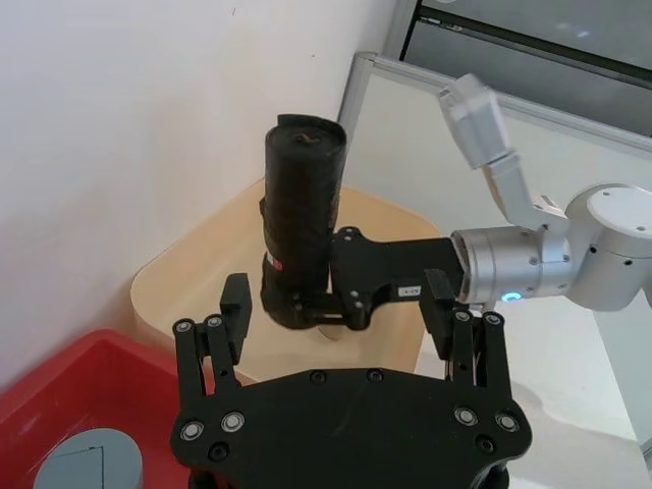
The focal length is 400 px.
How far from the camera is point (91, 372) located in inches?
11.21

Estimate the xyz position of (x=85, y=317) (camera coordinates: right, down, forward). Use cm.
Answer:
(-17.9, 5.3, 29.7)

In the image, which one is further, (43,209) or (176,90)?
(176,90)

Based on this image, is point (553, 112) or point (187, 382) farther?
point (553, 112)

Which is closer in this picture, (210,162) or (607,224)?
(607,224)

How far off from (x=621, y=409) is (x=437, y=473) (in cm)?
59.5

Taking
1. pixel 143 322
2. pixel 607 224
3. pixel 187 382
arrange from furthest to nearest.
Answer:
pixel 143 322 > pixel 607 224 > pixel 187 382

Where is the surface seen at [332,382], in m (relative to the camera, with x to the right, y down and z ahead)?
(0.002, 0.039, 0.114)

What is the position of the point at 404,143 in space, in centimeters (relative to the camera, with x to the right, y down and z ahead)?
(15.6, -20.1, 78.2)

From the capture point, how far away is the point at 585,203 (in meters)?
0.284

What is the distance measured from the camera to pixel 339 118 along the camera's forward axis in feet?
2.618

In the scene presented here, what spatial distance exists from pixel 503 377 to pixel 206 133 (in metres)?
0.328

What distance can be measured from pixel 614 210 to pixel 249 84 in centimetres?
34.2

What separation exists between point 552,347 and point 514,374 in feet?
0.366

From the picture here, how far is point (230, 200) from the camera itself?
482 mm

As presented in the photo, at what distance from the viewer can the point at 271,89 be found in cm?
46.7

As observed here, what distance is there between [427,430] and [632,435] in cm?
56.0

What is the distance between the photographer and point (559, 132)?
70.5 centimetres

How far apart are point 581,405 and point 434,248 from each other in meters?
0.385

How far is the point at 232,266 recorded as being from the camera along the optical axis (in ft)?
1.673

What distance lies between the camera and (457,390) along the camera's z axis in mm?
110

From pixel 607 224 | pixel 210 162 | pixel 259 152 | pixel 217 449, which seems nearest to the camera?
pixel 217 449

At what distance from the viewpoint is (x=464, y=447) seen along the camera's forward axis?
95 mm
